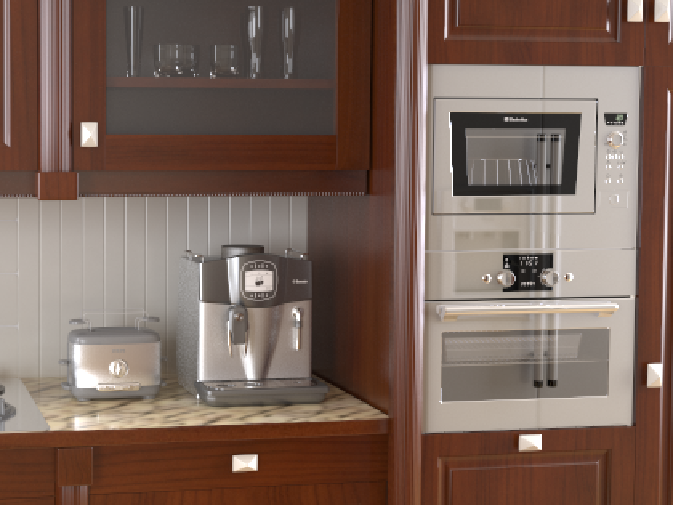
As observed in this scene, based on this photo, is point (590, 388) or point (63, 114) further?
point (590, 388)

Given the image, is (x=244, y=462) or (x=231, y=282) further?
(x=231, y=282)

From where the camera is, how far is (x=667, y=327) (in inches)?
124

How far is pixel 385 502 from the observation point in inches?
117

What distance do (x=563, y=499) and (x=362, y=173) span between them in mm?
807

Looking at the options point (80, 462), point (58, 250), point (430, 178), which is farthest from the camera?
point (58, 250)

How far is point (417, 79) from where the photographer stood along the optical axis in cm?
284

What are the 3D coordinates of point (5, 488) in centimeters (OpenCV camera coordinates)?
(-64, 46, 271)

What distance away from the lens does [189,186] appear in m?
2.92

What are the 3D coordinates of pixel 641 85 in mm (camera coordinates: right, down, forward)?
(636, -352, 3085)

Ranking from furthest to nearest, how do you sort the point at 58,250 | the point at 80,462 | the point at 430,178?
the point at 58,250 > the point at 430,178 > the point at 80,462

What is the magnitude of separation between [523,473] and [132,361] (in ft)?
2.80

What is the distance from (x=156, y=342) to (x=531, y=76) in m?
0.96

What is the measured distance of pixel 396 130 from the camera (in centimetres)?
285

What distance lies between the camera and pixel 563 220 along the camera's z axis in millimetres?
3053

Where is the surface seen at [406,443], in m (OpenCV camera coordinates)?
(0.14, 0.38, 2.90)

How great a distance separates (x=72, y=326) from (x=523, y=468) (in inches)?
42.3

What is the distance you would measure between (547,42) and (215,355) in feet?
3.13

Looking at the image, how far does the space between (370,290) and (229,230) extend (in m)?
0.50

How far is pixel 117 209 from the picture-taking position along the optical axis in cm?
332

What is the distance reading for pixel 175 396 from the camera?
3079 millimetres

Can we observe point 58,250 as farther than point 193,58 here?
Yes

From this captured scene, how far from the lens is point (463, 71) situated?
2.95 metres
